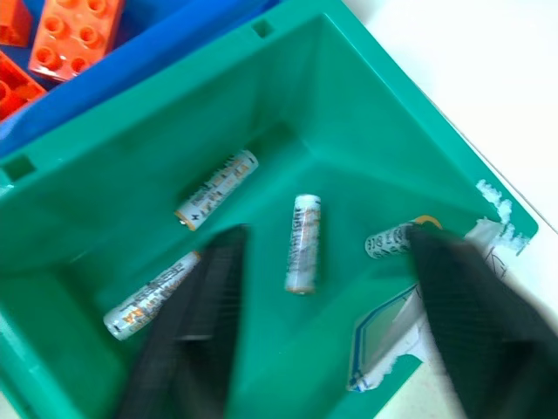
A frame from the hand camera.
**Question:** The surface at (242, 190) is how far from the camera?
**Answer:** 196mm.

**Question:** Where along the depth axis is the surface at (286, 281), counting from the camera?
**Answer:** 185mm.

**Question:** From this vantage point, how far off is the surface at (513, 155)?
**Answer:** 240mm.

